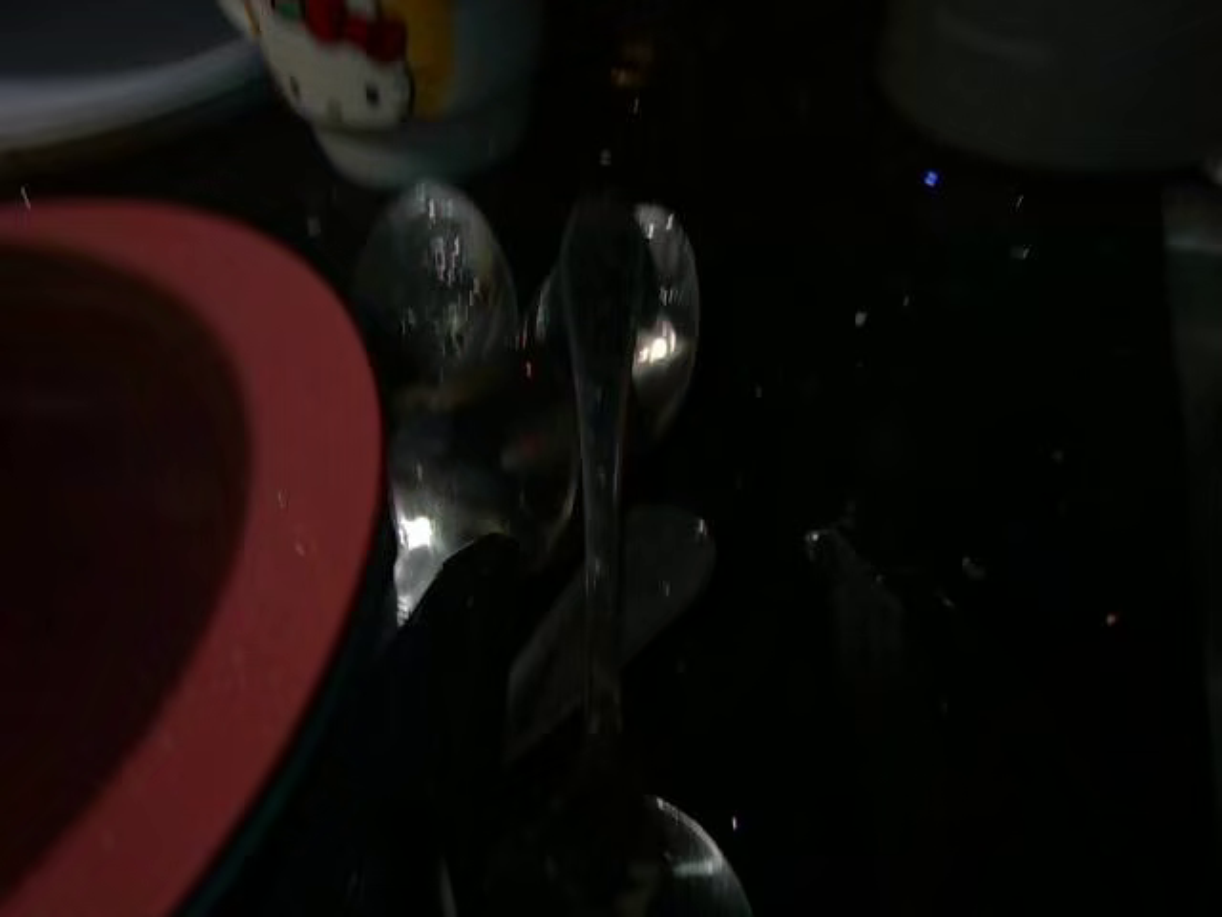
In reality, the spoon at (434,297) is 3cm wide.
From the lens, the red plate at (193,430) is about 15cm away.
